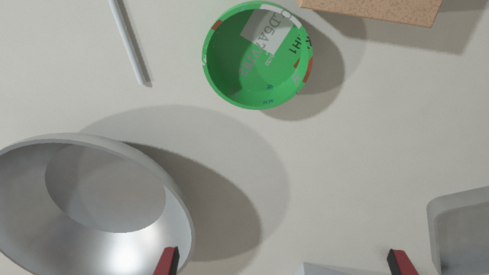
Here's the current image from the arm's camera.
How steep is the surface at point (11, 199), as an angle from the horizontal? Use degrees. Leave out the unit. 54
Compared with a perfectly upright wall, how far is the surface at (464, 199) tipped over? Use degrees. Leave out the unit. 0
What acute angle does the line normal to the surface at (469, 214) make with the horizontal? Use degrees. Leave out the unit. 90
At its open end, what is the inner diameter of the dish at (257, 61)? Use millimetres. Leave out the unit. 52
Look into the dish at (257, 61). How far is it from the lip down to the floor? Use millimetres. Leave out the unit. 15
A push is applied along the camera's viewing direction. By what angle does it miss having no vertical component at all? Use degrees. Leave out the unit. 57
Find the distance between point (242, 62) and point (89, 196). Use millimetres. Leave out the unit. 151
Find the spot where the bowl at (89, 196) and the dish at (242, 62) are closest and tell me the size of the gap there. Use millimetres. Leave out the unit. 54
